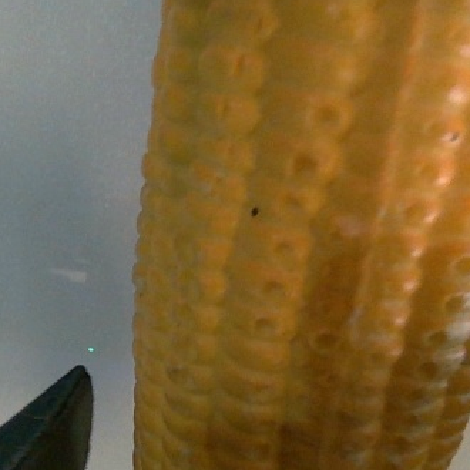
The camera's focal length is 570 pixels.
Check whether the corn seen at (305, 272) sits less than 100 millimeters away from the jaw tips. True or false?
true
